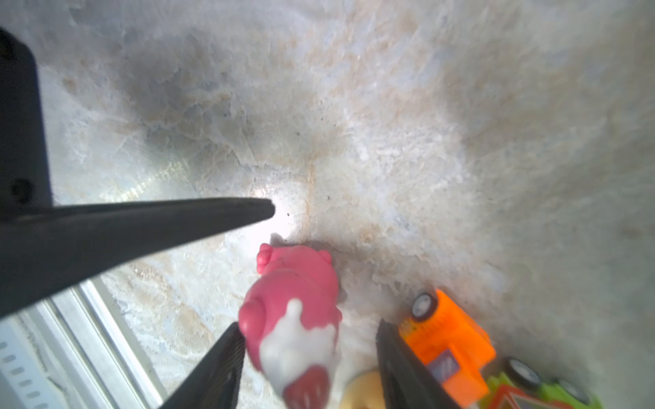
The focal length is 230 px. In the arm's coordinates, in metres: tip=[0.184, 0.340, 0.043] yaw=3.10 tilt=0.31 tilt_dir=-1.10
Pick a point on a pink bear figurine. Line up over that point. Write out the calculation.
Pink bear figurine: at (290, 314)
Going straight down, the gripper lands at: (316, 293)
Error right in the picture ≈ -0.002 m
Error up in the picture ≈ 0.024 m (measured parallel to the ground, though from here the point appears below the landing spot)
Picture right, in the arm's axes = (cos(yaw), sin(yaw)) = (cos(3.10), sin(3.10)) = (-0.999, 0.042)
Picture up, in the arm's axes = (-sin(yaw), cos(yaw)) = (-0.042, -0.999)
Move = error right × picture right + error up × picture up = -0.002 × (-0.999, 0.042) + 0.024 × (-0.042, -0.999) = (0.001, -0.024) m
New position = tip + move = (0.184, 0.340) + (0.001, -0.024) = (0.185, 0.316) m
Distance to move = √(0.001² + (-0.024)²) = 0.024 m
Already lined up (within 0.02 m)? 0.024 ≥ 0.02, so no
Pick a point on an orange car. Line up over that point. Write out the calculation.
Orange car: at (444, 337)
Going straight down, the gripper lands at: (316, 293)
Error right in the picture ≈ 0.056 m
Error up in the picture ≈ 0.000 m
Picture right, in the arm's axes = (cos(yaw), sin(yaw)) = (cos(3.10), sin(3.10)) = (-0.999, 0.042)
Picture up, in the arm's axes = (-sin(yaw), cos(yaw)) = (-0.042, -0.999)
Move = error right × picture right + error up × picture up = 0.056 × (-0.999, 0.042) + 0.000 × (-0.042, -0.999) = (-0.056, 0.002) m
New position = tip + move = (0.184, 0.340) + (-0.056, 0.002) = (0.128, 0.342) m
Distance to move = √((-0.056)² + 0.002²) = 0.056 m
Already lined up (within 0.02 m)? 0.056 ≥ 0.02, so no
